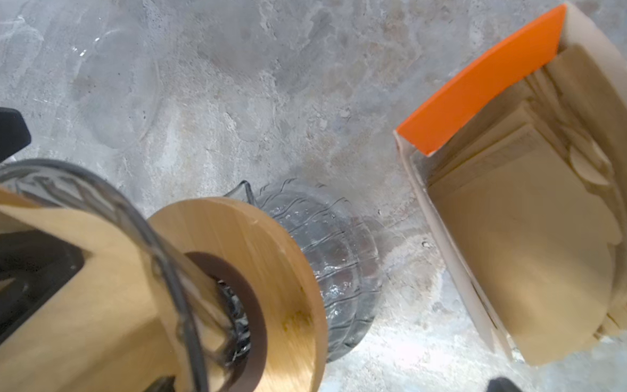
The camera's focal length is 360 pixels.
### Quick check: how far is the surface at 122,28 from the surface at 30,229?
25.7 cm

### Checking: how far is the surface at 621,132 from my camera right now?
9.8 cm

### Depth of the surface at 122,28 from the viewer?
30.9 cm

### Find the distance between the surface at 195,187 and the camera.
28.5 cm

### The surface at 611,319 is how far from the surface at 13,307?
22.0 cm

